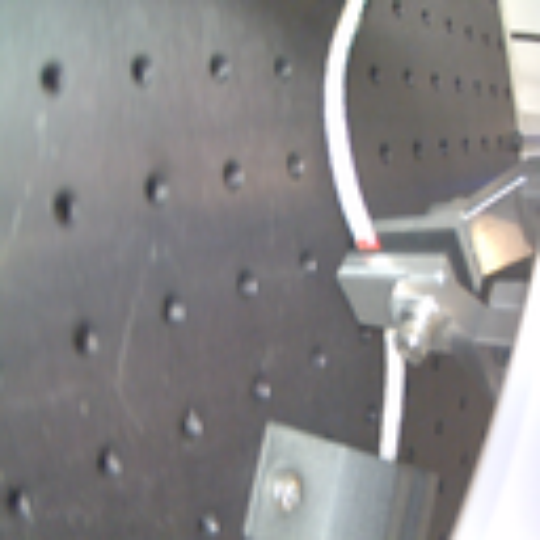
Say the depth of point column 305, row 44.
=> The depth is 145 mm.
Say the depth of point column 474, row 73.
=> The depth is 220 mm.
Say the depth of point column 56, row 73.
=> The depth is 103 mm.
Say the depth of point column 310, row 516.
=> The depth is 141 mm.
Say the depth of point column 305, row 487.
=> The depth is 140 mm.
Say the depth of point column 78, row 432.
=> The depth is 100 mm.
